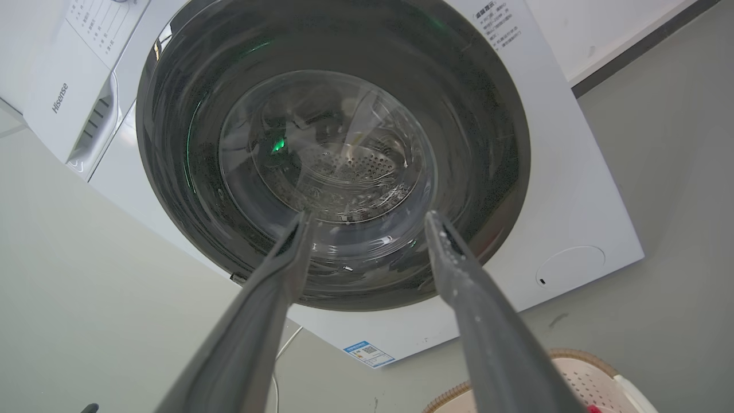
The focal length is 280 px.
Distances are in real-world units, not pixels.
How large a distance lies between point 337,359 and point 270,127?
0.783m

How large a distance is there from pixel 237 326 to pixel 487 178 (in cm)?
33.1

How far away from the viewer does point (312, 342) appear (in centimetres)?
104.1

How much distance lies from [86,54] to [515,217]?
59.4cm

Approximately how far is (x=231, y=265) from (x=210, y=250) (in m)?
0.041

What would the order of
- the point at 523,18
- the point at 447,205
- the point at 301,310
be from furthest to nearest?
the point at 301,310, the point at 447,205, the point at 523,18

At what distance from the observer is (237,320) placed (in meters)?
0.073

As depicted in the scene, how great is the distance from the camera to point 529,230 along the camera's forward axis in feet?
1.434

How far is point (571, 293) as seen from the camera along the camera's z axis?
0.539 metres

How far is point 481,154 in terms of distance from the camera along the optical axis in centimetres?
32.6

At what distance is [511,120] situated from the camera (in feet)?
0.943

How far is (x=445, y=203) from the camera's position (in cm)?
38.7

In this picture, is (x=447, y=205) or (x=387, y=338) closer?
(x=447, y=205)

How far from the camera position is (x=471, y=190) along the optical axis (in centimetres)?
36.0

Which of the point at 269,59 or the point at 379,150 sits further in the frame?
the point at 379,150

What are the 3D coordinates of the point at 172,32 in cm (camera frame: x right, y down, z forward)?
(-20.3, -18.2, 28.9)

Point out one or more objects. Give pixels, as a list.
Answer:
- laundry basket (579, 381)

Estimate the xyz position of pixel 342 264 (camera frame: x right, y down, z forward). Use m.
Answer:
(-0.039, 0.105, 0.494)
